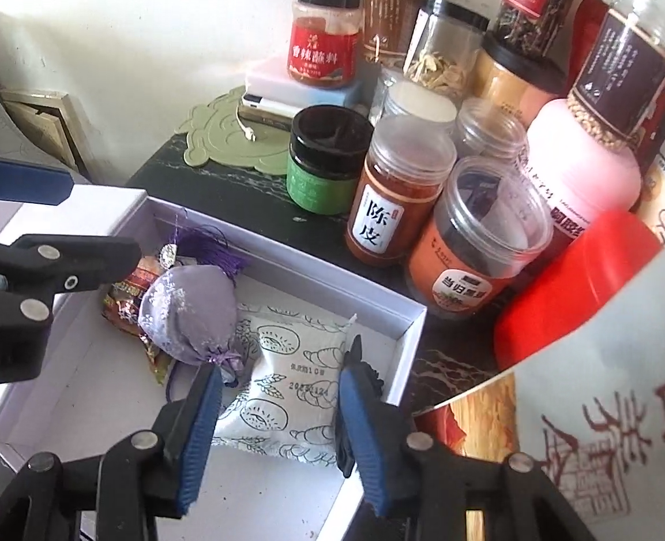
How far into the scene is the printed white sachet pack at pixel (294, 394), counting from the camera? Roughly is fine.
Answer:
20cm.
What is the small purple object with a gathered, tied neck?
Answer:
A drawstring pouch or sachet
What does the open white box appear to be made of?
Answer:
Cardboard
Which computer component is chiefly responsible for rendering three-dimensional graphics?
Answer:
The graphics processing unit (GPU)
I'd like to know the distance between the spot at (463, 197) and the printed white sachet pack at pixel (294, 394). Roughly is fine.
Answer:
17cm.
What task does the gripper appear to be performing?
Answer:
Grasping a packet in a box
Pick the farther one: the spot at (442, 75) or the spot at (532, 384).
Answer:
The spot at (442, 75).
